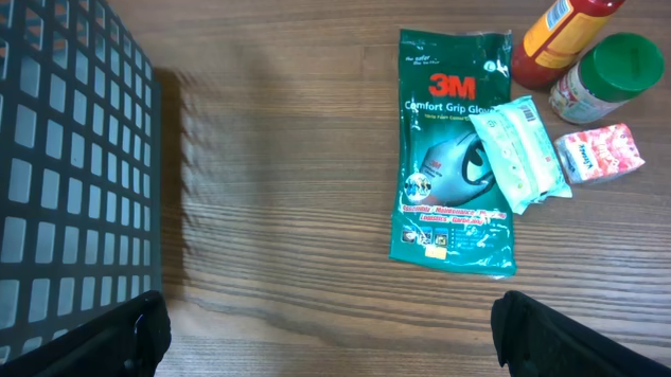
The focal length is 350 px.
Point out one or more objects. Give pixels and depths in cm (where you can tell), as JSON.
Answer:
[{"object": "grey wire basket", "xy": [69, 156]}, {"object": "pale teal packet", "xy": [523, 154], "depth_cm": 37.4}, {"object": "small pink box", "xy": [598, 154], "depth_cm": 38.2}]

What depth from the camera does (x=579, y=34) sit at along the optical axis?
0.337 m

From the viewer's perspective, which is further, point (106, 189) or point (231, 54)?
point (231, 54)

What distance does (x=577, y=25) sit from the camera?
32.9 cm

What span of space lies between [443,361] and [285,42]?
17.25 inches

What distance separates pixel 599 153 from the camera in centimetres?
38.2

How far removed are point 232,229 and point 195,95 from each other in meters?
0.191

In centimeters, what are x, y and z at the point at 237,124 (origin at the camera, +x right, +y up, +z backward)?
(-12.7, 8.3, -44.4)

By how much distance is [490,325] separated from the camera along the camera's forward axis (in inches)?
14.64

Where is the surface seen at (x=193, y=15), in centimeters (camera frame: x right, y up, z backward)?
(-20.5, 25.0, -48.8)

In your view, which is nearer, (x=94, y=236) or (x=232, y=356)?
(x=94, y=236)

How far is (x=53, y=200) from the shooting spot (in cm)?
22.9

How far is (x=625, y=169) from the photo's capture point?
37.5cm

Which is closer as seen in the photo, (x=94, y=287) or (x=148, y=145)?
(x=94, y=287)

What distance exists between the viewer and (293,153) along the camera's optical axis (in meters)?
0.430

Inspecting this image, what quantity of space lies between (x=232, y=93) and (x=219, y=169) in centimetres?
10.6

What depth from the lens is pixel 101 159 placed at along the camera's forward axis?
291 millimetres

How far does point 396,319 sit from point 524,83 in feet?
1.065
